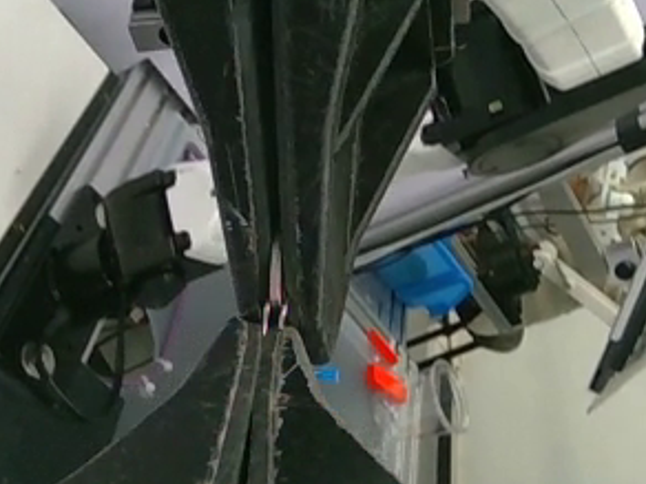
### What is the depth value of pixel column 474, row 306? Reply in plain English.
Estimated at 169.6 cm.

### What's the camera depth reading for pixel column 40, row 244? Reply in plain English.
That's 67.4 cm.

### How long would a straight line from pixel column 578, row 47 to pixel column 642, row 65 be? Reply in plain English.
Straight line: 4.1 cm.

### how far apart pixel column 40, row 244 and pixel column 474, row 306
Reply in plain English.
About 115.0 cm apart.

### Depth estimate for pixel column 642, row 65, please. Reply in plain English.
45.5 cm from the camera.

